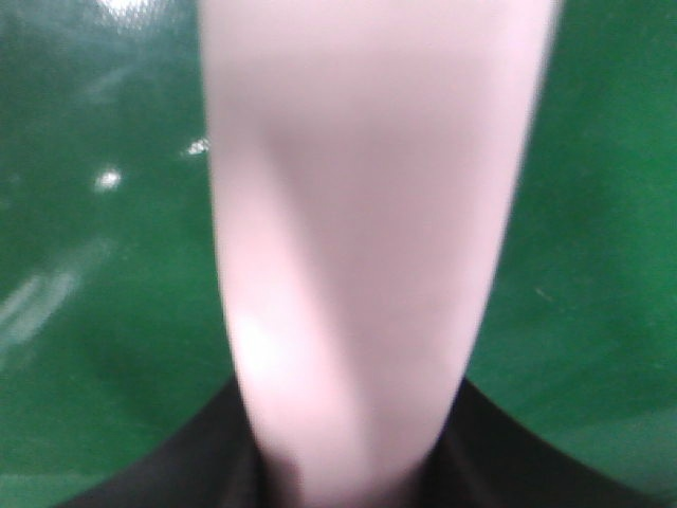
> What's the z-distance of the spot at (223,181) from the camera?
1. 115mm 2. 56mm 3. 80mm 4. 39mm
3
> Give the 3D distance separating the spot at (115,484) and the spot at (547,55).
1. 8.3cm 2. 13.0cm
2
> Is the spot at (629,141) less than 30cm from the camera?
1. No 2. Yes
2
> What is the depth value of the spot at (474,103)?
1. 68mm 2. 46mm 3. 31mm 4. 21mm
1
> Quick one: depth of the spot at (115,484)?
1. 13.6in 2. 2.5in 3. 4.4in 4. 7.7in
2
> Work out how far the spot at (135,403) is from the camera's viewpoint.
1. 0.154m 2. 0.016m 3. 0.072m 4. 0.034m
1
